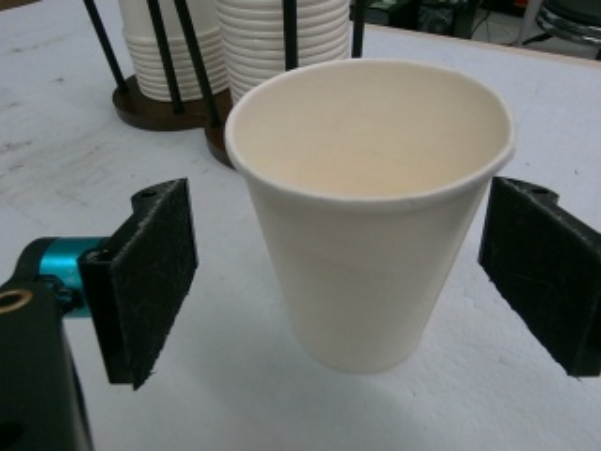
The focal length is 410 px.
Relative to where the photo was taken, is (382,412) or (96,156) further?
(96,156)

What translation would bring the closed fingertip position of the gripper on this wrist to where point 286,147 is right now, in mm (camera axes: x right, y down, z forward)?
(-15, -30, 14)

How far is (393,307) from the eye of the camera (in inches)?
4.38

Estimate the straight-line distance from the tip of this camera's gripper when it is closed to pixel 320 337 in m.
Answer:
0.04

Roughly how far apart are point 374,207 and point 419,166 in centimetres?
5.6

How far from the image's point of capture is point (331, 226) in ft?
0.28

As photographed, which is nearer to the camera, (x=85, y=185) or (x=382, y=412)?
(x=382, y=412)

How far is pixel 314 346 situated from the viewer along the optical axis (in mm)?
147

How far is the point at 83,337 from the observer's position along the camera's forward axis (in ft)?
0.55

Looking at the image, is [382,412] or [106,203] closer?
[382,412]

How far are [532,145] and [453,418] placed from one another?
0.19m

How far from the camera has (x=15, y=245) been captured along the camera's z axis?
20.9cm

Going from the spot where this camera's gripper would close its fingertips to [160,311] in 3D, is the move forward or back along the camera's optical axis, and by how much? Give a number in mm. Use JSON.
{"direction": "back", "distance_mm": 27}

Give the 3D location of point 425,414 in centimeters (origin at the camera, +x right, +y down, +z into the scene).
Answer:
(4.2, 6.4, 13.7)

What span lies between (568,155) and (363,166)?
0.575 ft

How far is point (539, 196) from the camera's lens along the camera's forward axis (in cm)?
9.4

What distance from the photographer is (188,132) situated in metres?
0.28

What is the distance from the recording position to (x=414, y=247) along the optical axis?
9.0cm

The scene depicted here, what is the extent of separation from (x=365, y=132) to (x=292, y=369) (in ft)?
0.29

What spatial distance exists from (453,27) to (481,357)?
167.2cm

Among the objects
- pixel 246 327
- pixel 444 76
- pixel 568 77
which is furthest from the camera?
pixel 568 77

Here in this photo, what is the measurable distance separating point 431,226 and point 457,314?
0.09 metres

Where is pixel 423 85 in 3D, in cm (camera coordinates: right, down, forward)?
(3.6, -4.1, 12.0)

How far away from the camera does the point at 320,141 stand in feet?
0.44

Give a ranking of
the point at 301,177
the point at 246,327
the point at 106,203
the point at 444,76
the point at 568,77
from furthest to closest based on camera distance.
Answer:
the point at 568,77 > the point at 106,203 > the point at 246,327 > the point at 301,177 > the point at 444,76

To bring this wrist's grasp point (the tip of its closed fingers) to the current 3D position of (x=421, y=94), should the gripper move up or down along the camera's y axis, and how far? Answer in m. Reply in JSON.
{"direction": "up", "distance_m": 0.045}

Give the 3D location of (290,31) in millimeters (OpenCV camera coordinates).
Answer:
(-5, -90, 189)
